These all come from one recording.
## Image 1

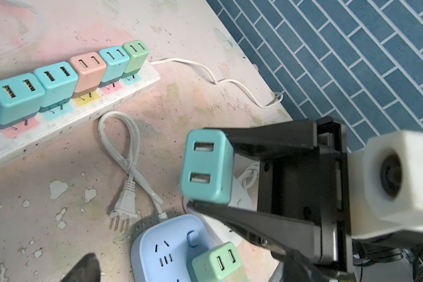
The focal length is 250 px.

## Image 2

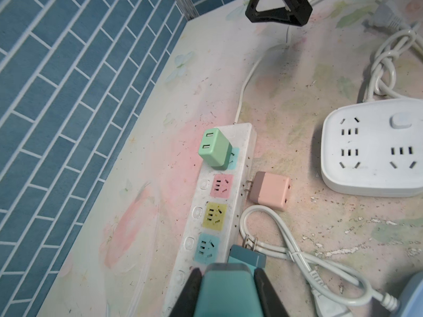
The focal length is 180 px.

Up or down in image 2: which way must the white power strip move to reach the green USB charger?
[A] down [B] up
B

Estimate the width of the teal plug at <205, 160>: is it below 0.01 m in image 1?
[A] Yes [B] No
B

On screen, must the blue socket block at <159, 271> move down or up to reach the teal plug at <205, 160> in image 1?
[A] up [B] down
A

